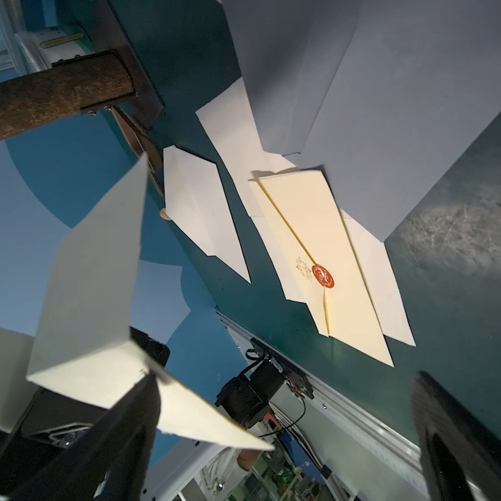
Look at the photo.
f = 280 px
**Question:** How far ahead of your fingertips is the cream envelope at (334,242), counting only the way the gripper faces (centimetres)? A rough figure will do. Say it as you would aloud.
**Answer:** seventeen centimetres

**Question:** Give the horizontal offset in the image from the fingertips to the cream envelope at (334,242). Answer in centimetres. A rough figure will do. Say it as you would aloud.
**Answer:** right: five centimetres

